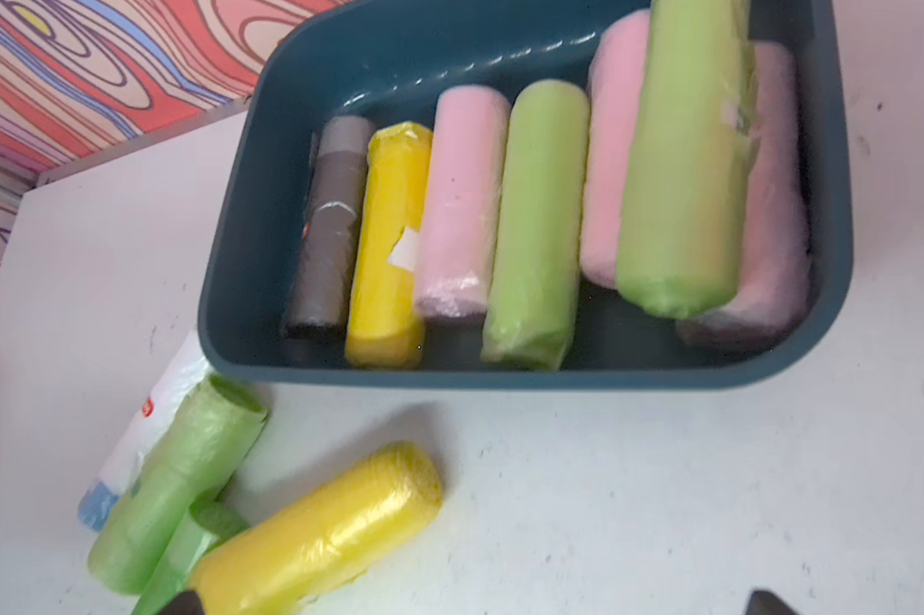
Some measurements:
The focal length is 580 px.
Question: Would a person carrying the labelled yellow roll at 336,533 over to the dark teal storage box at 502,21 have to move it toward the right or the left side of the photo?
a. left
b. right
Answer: b

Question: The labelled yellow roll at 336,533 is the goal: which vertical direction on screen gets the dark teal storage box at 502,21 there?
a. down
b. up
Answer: a

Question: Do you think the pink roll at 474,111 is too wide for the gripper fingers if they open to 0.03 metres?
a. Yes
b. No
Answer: a

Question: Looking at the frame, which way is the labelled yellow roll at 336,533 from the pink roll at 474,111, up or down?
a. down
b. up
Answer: a

